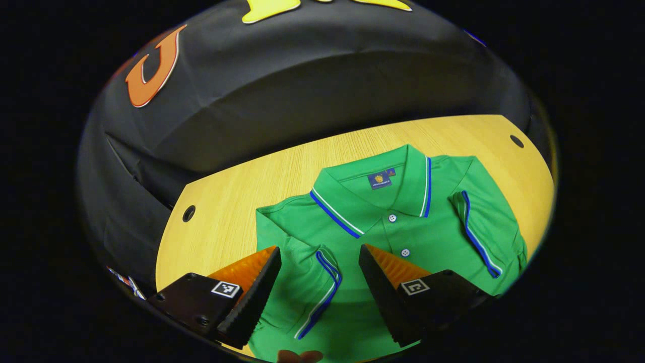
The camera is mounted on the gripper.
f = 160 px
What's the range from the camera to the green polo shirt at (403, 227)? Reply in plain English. 0.15 m.
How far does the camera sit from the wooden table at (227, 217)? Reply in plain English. 0.25 m, roughly.
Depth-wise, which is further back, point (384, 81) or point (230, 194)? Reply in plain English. Probably point (230, 194).
